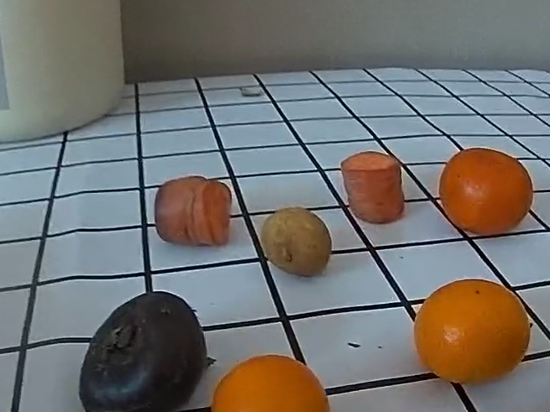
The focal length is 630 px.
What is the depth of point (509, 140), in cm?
38.3
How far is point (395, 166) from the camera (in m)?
0.282
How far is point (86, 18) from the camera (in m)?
0.358
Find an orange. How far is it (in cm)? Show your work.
Location: (470, 333)
Edge pixels: (472, 279), (472, 382)
Apparent span = 382 - 279 = 103 px
Actual span ≈ 3.2 cm
Depth = focal length × actual span / apparent span = 630 × 3.2 / 103 = 19.6 cm
